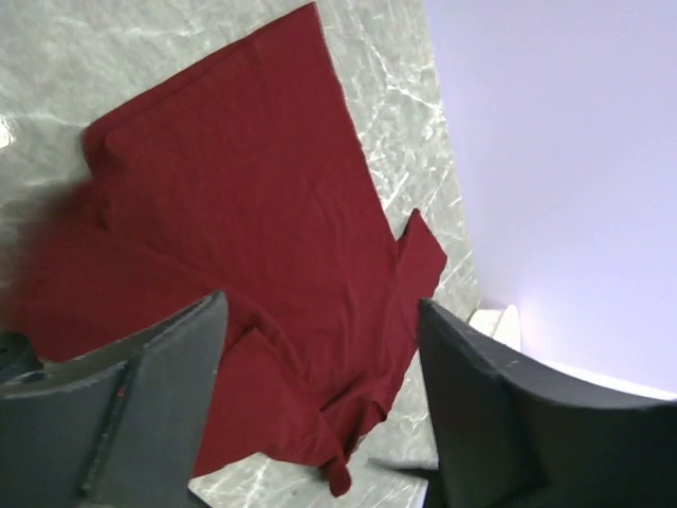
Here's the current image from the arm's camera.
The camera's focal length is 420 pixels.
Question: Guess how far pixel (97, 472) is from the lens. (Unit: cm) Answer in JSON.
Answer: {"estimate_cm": 7.2}

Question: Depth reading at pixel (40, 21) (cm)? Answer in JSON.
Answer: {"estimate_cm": 28.0}

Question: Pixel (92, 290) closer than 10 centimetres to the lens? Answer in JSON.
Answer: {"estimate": false}

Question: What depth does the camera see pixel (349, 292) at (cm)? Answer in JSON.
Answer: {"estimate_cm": 58.9}

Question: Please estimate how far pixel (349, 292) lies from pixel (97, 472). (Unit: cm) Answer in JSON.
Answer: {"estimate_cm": 52.0}

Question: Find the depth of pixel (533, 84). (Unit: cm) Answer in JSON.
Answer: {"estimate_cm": 65.5}

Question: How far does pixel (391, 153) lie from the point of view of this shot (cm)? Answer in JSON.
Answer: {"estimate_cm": 64.2}

